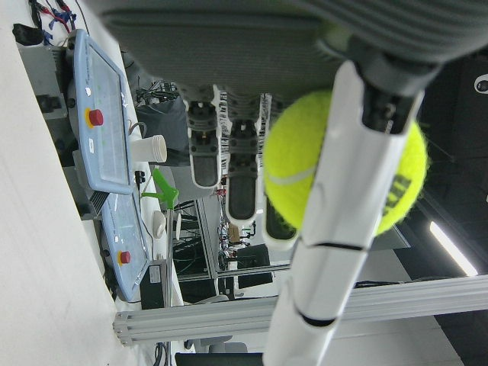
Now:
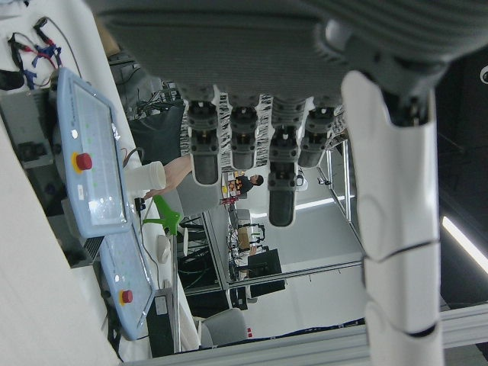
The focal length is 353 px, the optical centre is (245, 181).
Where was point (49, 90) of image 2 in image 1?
[67, 48]
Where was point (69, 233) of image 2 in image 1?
[77, 184]
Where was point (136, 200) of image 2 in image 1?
[137, 172]
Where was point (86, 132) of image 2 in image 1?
[98, 93]
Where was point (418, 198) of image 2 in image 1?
moved
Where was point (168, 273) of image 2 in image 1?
[162, 248]
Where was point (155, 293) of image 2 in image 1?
[150, 263]
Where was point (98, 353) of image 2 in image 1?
[98, 297]
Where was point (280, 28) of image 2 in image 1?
on the gripper
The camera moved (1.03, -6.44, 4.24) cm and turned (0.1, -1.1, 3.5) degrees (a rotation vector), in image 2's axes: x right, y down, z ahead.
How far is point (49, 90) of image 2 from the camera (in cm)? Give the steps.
In image 1: (67, 48)
Lens distortion: small
Without the rotation = (67, 48) rotated by (-0.1, 1.1, -3.5) degrees = (68, 61)
Parallax in y = 61 − 90 = -29 px
Pixels from centre = 61 − 181 = -120 px
Depth = (focal length × move down − pixels from centre × move ahead) ÷ parallax = (353 × (-6.44) − (-120) × 4.24) ÷ (-29) = (-2273.32 − (-508.8)) ÷ (-29) = -1764.52 ÷ (-29) = 60.8 cm
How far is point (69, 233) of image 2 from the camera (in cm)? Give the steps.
In image 1: (77, 184)
Lens distortion: small
Without the rotation = (77, 184) rotated by (-0.1, 1.1, -3.5) degrees = (86, 195)
Parallax in y = 195 − 233 = -38 px
Pixels from centre = 195 − 181 = 14 px
Depth = (focal length × move down − pixels from centre × move ahead) ÷ parallax = (353 × (-6.44) − 14 × 4.24) ÷ (-38) = (-2273.32 − 59.36) ÷ (-38) = -2332.68 ÷ (-38) = 61.4 cm
